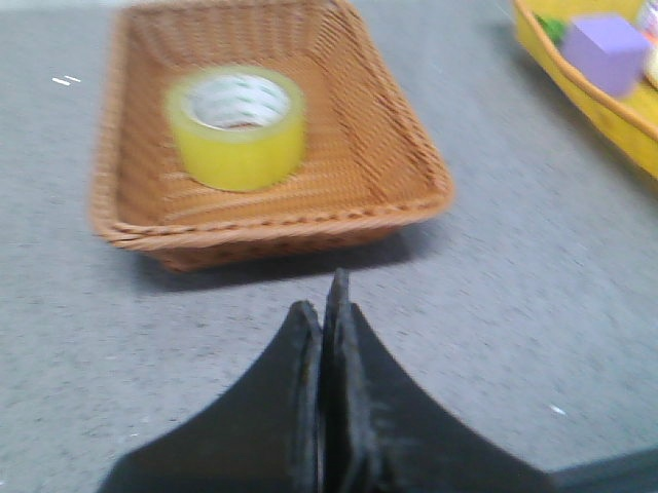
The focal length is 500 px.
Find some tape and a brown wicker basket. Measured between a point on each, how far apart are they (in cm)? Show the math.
Tape: at (236, 115), depth: about 46.2 cm
Brown wicker basket: at (373, 177), depth: about 42.7 cm
Offset in the image plane: about 13.6 cm
Depth offset = 46.2 - 42.7 = 3.5 cm
Straight-line distance = sqrt(offset in the image plane^2 + depth offset^2) = sqrt(13.6^2 + 3.5^2) = 14.0 cm
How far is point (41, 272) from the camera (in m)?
0.36
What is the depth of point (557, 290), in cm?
37.6
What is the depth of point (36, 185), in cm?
42.5
